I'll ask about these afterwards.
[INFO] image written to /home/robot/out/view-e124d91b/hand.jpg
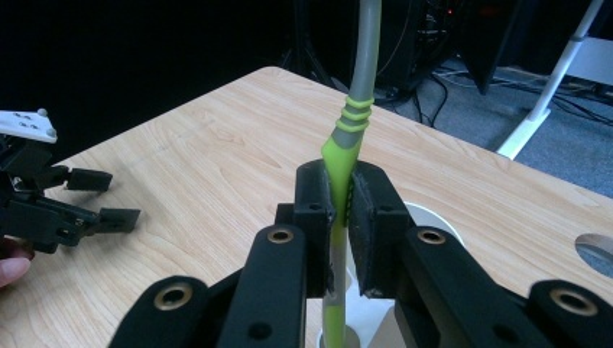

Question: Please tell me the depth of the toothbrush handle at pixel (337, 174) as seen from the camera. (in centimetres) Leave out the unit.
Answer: 9.8

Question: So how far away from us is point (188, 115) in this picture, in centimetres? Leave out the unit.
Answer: 49.1

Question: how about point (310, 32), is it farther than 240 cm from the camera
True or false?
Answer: False.

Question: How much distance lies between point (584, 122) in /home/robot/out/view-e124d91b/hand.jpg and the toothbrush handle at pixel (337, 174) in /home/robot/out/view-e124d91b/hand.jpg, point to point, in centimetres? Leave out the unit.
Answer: 189.8

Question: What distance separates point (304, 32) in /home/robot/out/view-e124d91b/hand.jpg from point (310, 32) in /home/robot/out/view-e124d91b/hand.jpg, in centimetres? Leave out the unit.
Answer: 4.2

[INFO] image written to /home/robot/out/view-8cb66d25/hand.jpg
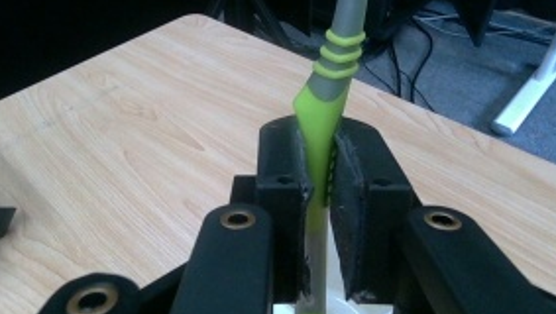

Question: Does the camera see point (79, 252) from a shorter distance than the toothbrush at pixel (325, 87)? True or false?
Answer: False.

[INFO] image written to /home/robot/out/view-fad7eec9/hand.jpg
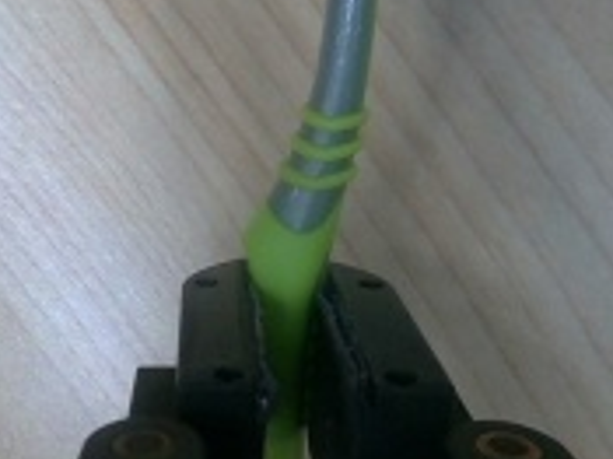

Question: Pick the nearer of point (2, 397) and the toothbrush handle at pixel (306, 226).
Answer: toothbrush handle at pixel (306, 226)

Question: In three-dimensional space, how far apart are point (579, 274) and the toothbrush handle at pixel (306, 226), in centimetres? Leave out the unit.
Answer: 5.9

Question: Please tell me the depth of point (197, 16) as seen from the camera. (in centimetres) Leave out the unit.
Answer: 12.3

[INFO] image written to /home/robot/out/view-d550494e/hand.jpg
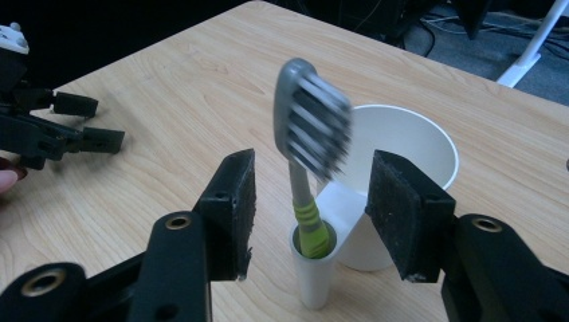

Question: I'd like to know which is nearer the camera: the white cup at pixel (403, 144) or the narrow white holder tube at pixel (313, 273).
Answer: narrow white holder tube

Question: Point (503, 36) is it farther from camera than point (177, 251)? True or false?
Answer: True.

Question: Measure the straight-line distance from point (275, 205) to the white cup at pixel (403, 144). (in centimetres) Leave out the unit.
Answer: 11.7

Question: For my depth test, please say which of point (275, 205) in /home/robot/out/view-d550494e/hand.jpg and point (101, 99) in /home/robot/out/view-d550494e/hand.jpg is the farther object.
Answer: point (101, 99) in /home/robot/out/view-d550494e/hand.jpg

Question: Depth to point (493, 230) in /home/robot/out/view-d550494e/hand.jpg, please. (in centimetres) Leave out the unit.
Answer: 6.7

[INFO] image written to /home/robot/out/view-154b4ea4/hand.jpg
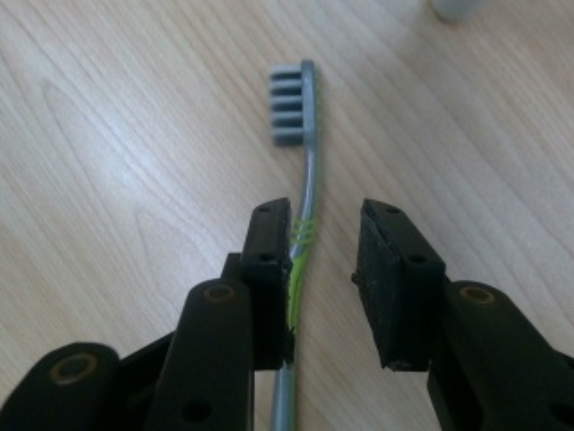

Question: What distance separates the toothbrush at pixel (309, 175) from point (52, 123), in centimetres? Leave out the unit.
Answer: 10.0

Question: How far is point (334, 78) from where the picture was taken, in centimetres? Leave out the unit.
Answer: 14.5

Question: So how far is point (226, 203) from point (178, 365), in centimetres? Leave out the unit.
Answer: 9.8

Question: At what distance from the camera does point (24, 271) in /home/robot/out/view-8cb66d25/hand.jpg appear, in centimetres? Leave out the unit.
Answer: 31.5

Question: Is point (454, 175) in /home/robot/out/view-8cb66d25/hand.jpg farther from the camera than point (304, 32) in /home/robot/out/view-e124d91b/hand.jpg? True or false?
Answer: False.

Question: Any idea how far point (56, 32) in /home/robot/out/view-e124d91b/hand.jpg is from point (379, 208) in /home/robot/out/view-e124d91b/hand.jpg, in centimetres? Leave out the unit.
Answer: 103.2

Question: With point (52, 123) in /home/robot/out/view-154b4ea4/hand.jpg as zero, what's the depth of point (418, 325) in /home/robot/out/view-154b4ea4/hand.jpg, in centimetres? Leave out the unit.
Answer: -7.1

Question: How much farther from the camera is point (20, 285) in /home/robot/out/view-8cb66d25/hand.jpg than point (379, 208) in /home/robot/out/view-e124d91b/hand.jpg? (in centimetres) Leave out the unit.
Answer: 22.9

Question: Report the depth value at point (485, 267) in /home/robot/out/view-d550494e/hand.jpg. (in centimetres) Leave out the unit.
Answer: 5.7

